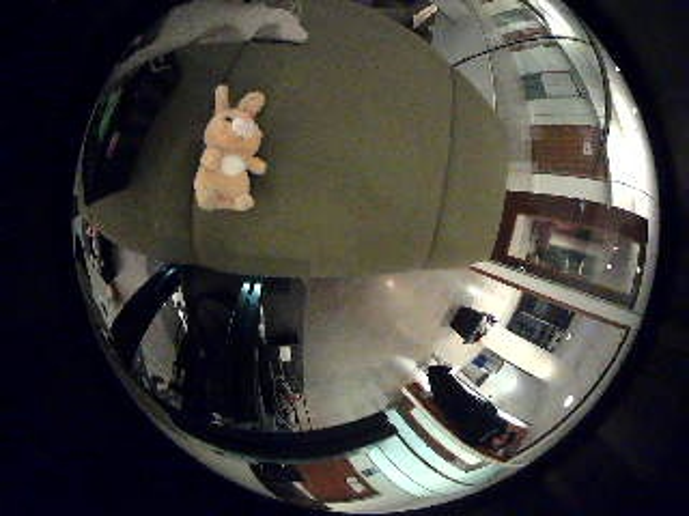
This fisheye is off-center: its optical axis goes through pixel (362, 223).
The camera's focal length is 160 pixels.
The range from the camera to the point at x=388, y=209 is 354 millimetres.
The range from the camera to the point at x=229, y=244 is 224 millimetres.
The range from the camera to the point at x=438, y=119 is 376 millimetres.
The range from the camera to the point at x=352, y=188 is 306 millimetres.
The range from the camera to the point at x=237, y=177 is 172 millimetres.
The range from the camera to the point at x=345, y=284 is 869 millimetres.
